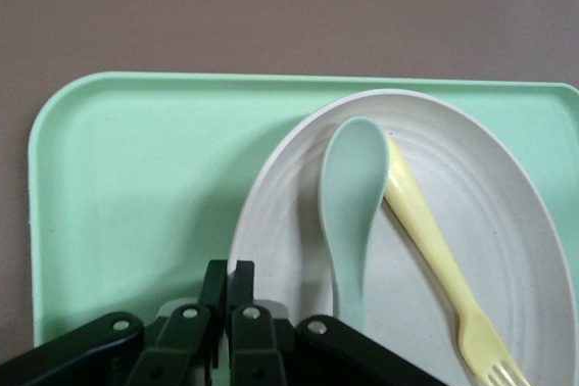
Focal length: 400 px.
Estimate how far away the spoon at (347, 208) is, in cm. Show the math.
Physical size: about 7.7 cm
Endpoints: (334, 291), (363, 118)
Size in pixels = sqrt((363 - 334)^2 + (291 - 118)^2) = 175 px
Distance = focal length * physical size / size in pixels = 400 * 7.7 / 175 = 17.6 cm
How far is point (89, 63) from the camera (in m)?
0.181
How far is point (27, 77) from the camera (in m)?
0.171
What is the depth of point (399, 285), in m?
0.195
